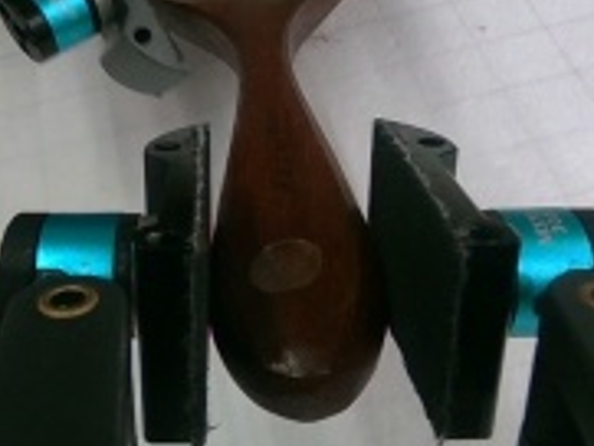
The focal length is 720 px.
Input: In this picture, how far from the camera is the spot at pixel x=569, y=395 in millimeters?
Output: 68 millimetres
Input: Which is closer: the spot at pixel x=569, y=119, the spot at pixel x=398, y=172?
Output: the spot at pixel x=398, y=172
Input: camera to the spot at pixel x=283, y=8 distance pls
Give it in millimeters.
Output: 168 millimetres
